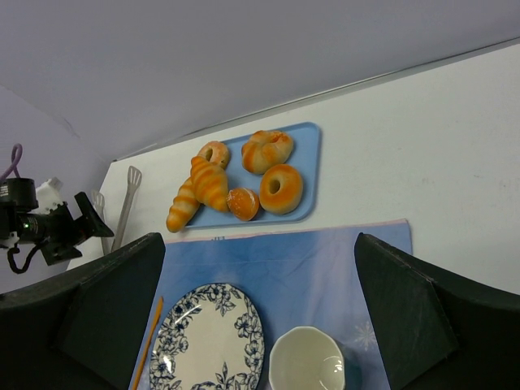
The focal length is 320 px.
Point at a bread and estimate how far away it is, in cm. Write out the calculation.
Position in the image: (268, 149)
Opposite edges: (241, 152), (291, 152)
Size in the image = 291 - 241 = 50 px
True size ~ 9.8 cm
Distance from the camera = focal length * true size / size in the image = 320 * 9.8 / 50 = 62.7 cm
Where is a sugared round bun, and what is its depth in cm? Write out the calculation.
Position in the image: (282, 182)
Opposite edges: (281, 164), (281, 214)
Size in the image = 214 - 164 = 50 px
True size ~ 9.4 cm
Distance from the camera = focal length * true size / size in the image = 320 * 9.4 / 50 = 60.2 cm
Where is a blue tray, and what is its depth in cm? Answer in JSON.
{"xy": [304, 158], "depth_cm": 61.5}
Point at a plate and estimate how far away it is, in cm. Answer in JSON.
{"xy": [208, 347], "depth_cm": 50.7}
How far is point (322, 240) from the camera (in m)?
0.508
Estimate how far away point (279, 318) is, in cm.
47.7
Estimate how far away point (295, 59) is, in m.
0.647
